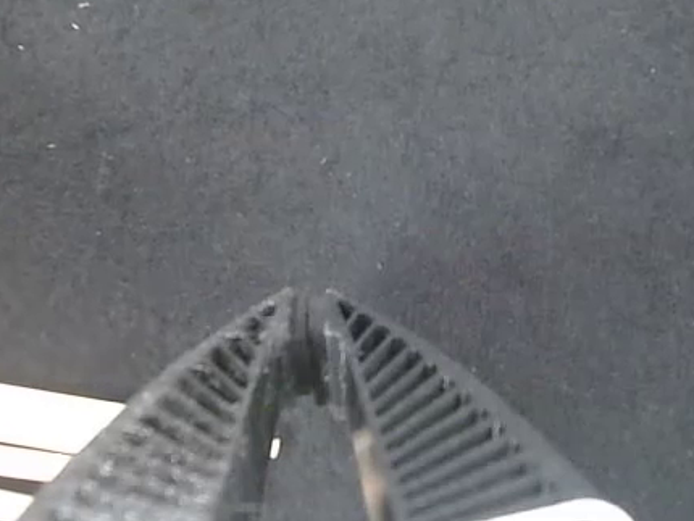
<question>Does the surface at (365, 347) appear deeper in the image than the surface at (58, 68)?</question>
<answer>No</answer>
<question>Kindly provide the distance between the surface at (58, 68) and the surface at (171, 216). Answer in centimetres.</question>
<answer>4.6 cm</answer>
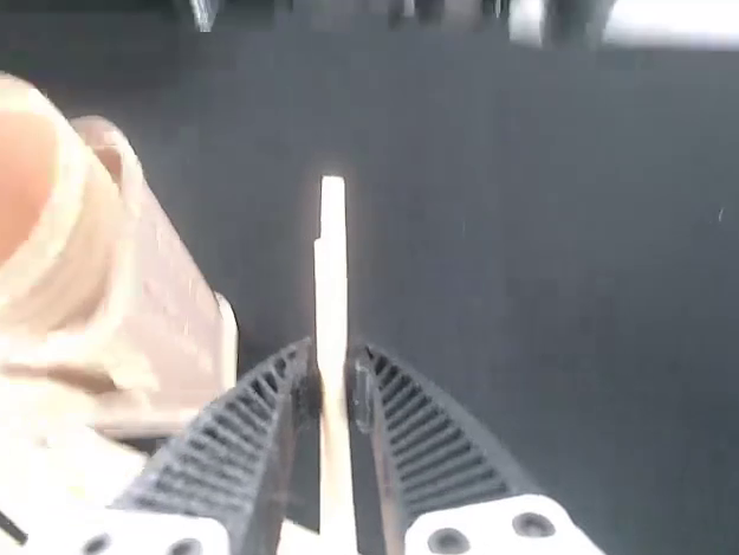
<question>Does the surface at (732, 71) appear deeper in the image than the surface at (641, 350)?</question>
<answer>Yes</answer>
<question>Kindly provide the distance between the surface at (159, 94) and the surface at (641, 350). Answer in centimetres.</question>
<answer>35.5 cm</answer>
